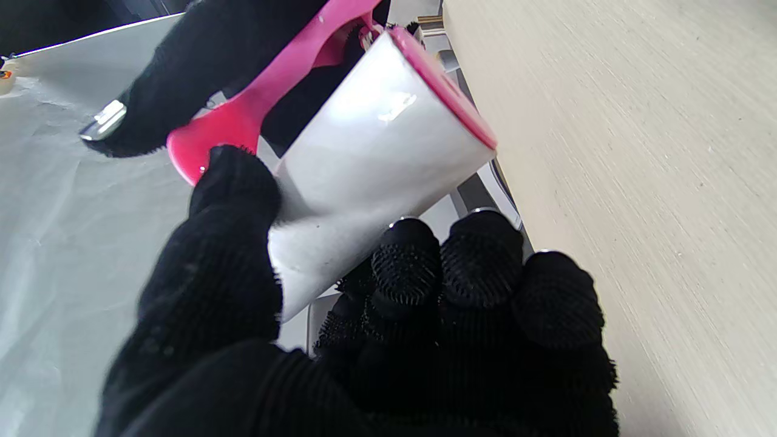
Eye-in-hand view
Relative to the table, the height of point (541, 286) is 6.9 in.
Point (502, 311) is 7.3 in above the table.
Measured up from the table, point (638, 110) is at 0.0 in.
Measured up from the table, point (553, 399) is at 7.0 in.
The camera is 8.4 in above the table.
